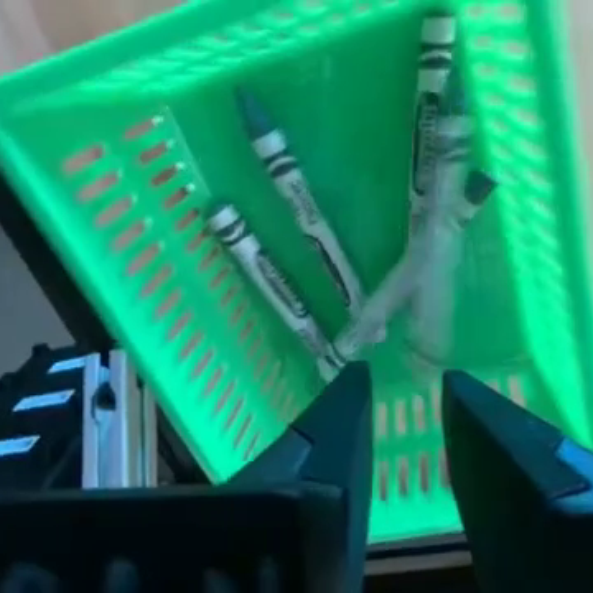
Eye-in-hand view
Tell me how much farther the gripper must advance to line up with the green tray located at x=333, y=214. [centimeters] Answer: 7.6 cm.
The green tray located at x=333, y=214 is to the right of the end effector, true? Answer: Nope.
